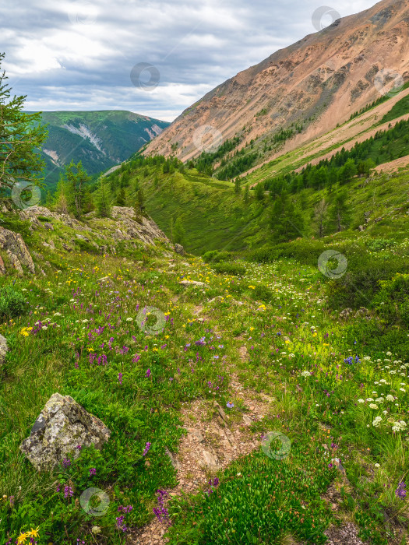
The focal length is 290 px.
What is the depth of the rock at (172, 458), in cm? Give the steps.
Edges: (164, 448), (179, 468)
Actual size ≈ 41.3 cm
Size in the image = √((179 − 164)² + (468 − 448)²) = 25 px
Distance from the camera = focal length × actual size ÷ size in the image = 290 × 41.3 ÷ 25 = 479.1 cm
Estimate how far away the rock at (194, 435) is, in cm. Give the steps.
Edges: (187, 437), (203, 437)
Actual size ≈ 29.9 cm
Size in the image = 203 − 187 = 16 px
Distance from the camera = focal length × actual size ÷ size in the image = 290 × 29.9 ÷ 16 = 541.9 cm
